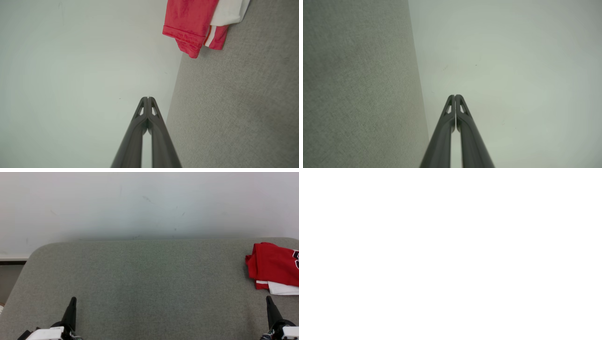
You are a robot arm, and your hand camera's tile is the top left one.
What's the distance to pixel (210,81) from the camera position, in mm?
194
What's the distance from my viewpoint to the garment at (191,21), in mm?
183
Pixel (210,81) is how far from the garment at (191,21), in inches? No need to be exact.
4
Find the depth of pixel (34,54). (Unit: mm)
437
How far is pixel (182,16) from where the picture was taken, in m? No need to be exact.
0.20
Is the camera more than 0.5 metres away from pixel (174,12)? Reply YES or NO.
NO.
